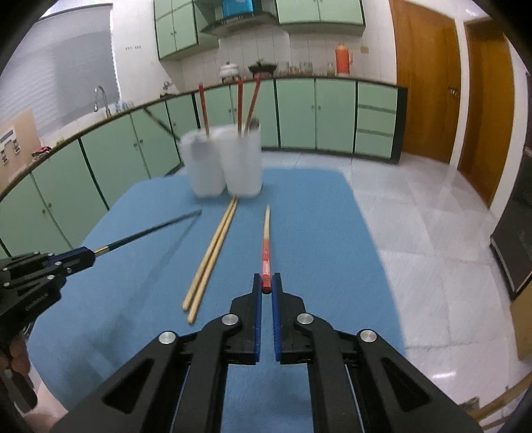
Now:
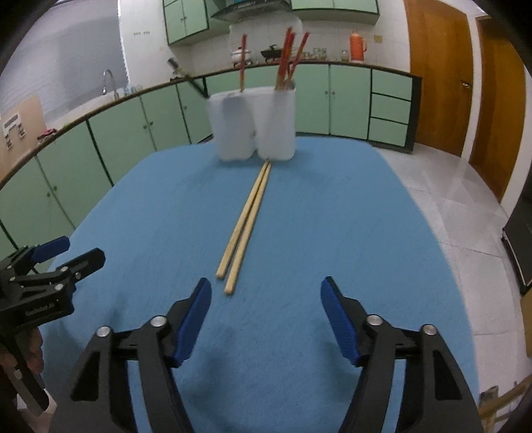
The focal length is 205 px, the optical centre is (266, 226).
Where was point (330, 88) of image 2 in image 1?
[316, 103]
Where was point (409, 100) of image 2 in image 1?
[394, 111]
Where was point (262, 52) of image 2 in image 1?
[249, 68]
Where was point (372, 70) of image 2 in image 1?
[357, 83]
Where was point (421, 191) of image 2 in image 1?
[406, 203]
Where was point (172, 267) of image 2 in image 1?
[152, 297]
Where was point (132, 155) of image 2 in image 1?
[123, 173]
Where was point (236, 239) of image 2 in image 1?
[200, 277]
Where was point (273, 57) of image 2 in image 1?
[260, 71]
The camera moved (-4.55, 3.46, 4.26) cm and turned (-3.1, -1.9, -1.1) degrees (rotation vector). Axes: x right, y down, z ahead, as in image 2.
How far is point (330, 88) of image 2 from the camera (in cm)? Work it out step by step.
In image 1: (316, 103)
Lens distortion: too large to triangulate
Depth ≈ 140.7 cm
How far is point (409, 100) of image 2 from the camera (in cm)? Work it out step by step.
In image 1: (394, 111)
Lens distortion: too large to triangulate
Depth ≈ 116.0 cm
